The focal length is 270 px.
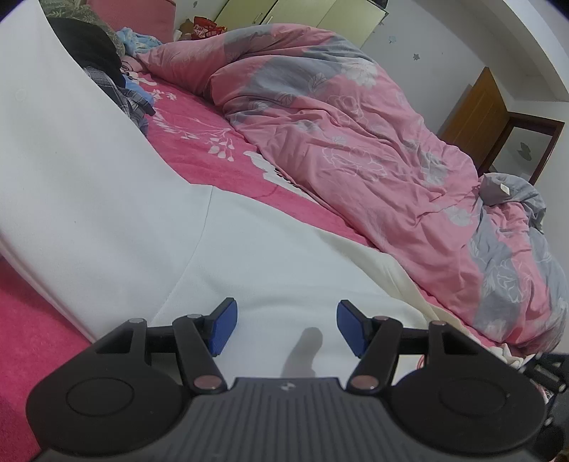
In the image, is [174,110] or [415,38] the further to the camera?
[415,38]

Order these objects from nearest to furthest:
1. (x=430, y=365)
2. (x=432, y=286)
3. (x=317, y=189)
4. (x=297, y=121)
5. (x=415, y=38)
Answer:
(x=430, y=365) → (x=432, y=286) → (x=317, y=189) → (x=297, y=121) → (x=415, y=38)

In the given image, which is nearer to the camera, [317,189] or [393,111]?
[317,189]

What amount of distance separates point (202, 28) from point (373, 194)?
1503mm

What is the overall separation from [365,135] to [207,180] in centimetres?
42.4

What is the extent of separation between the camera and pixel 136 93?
0.816 feet

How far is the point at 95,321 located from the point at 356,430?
0.11m

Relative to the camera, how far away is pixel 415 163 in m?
0.58

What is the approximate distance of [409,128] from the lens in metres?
0.59

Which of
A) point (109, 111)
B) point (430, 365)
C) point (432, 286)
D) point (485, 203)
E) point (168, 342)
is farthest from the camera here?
point (485, 203)

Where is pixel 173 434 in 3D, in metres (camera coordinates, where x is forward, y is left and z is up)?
(0.041, 0.024, -0.041)

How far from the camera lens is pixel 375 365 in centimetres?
6.6

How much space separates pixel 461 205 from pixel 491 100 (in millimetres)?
2106

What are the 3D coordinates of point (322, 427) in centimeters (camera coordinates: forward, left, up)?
(4.6, -0.8, -4.0)

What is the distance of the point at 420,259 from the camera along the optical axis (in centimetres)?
37.8

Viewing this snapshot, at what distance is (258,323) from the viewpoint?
153 millimetres

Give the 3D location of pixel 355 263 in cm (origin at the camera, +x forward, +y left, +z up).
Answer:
(28.2, -7.5, -2.3)

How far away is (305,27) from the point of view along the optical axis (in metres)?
0.53

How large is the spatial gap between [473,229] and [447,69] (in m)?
2.26

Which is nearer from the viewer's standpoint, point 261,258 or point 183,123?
point 261,258

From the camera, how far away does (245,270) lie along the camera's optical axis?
0.18 metres

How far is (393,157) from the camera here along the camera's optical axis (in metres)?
0.52

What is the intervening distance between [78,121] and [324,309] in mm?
218
